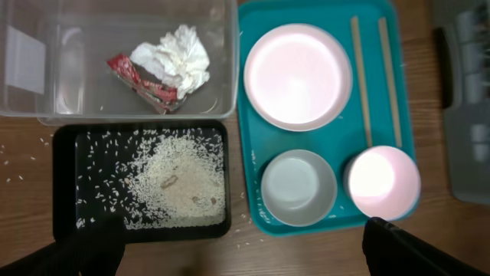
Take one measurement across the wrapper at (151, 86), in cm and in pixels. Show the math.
True span ≈ 11.9 cm
Endpoints: (116, 56), (175, 107)
Span in the image = √((175 - 116)² + (107 - 56)²) = 78 px
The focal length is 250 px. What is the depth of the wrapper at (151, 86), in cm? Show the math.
Depth = focal length × true span / span in the image = 250 × 11.9 / 78 = 38.1 cm
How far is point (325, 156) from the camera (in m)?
0.444
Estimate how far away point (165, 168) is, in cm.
42.1
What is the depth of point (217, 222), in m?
0.424
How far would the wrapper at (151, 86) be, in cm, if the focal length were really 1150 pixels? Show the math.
Depth = focal length × true span / span in the image = 1150 × 11.9 / 78 = 175.4 cm
